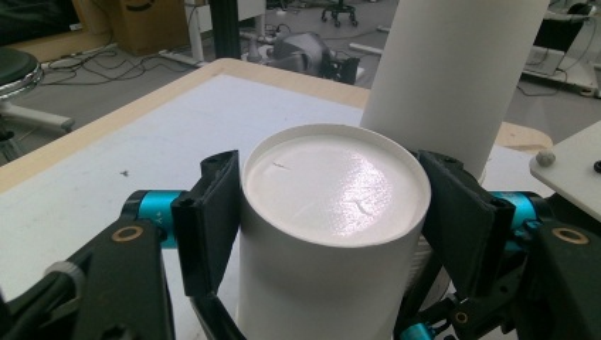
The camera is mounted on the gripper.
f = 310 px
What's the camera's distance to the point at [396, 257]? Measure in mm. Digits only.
79
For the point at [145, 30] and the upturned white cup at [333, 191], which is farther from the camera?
point at [145, 30]
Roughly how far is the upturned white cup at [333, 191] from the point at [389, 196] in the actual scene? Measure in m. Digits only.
0.016
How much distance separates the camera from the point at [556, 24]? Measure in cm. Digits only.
203.2
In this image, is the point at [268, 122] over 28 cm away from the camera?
Yes
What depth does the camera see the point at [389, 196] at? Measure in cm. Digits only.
8.8
